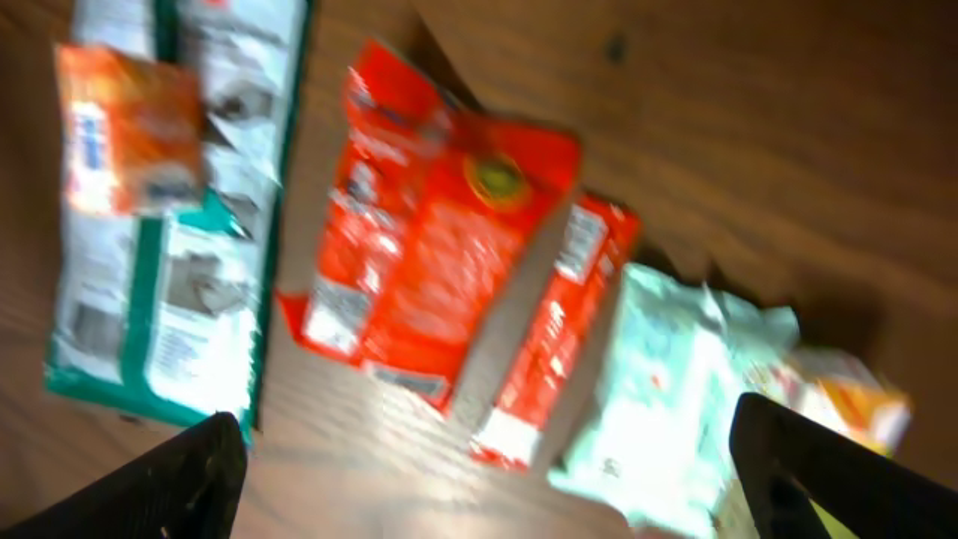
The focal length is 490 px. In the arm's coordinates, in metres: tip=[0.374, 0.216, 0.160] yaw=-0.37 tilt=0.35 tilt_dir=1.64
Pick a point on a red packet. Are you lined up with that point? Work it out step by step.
Red packet: pixel (436, 255)
Going straight down, the gripper lands at: (523, 298)
Error right in the image ≈ -0.038 m
Error up in the image ≈ 0.026 m
Image right, in the arm's axes = (cos(yaw), sin(yaw)) = (cos(-0.37), sin(-0.37)) = (0.932, -0.362)
Image up, in the arm's axes = (-sin(yaw), cos(yaw)) = (0.362, 0.932)
Move = error right × image right + error up × image up = -0.038 × (0.932, -0.362) + 0.026 × (0.362, 0.932) = (-0.026, 0.038) m
New position = tip + move = (0.374, 0.216) + (-0.026, 0.038) = (0.348, 0.254) m
Length of the move = √((-0.026)² + 0.038²) = 0.046 m
Lined up (within 0.02 m)? 0.046 ≥ 0.02, so no
